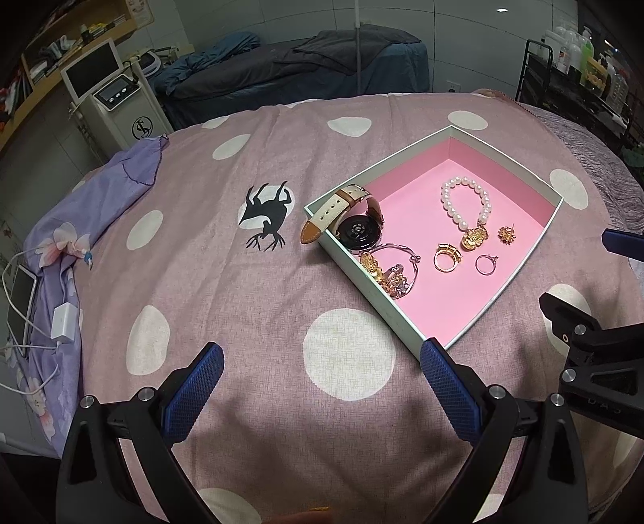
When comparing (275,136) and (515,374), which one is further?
(275,136)

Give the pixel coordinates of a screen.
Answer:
[115,97]

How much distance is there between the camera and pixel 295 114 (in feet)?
1.237

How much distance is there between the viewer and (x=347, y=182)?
201 millimetres

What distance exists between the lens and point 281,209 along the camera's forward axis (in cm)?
25.8

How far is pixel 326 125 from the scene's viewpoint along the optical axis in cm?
33.0

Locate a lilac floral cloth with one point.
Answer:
(60,238)

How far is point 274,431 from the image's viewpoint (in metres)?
0.146

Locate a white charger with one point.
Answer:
(65, 327)

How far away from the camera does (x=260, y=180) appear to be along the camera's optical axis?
292 mm

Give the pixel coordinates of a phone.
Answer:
(21, 300)

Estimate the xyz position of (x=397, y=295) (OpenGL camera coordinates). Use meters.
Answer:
(0.060, -0.019, -0.189)

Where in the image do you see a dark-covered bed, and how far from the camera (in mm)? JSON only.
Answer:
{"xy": [306, 69], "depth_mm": 641}

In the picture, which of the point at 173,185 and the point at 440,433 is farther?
the point at 173,185

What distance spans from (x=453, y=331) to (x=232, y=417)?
0.179 m

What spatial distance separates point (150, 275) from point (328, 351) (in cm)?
22.0

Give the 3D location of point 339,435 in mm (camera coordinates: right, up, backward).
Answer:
(12, -111, -140)

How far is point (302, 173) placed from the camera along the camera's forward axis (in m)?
0.281

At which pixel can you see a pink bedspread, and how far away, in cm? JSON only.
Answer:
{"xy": [250, 290], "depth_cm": 21.1}

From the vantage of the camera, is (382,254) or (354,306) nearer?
(354,306)

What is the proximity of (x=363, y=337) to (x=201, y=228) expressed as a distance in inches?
8.39

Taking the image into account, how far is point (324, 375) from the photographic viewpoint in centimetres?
16.5

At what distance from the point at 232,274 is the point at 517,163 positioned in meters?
0.299
